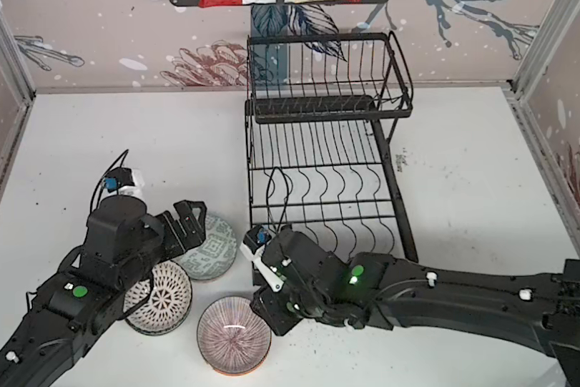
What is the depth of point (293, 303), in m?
0.708
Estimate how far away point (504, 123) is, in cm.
119.2
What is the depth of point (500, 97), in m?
1.228
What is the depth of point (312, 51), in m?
1.218
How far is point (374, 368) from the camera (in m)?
0.834
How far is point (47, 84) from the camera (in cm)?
126.2
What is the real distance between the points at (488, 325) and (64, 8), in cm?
97.3
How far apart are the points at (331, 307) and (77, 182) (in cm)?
64.5
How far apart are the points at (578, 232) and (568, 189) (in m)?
0.104
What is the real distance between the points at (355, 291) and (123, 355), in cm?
42.9
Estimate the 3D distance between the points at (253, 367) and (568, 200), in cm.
75.9
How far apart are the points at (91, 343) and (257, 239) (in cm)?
27.0
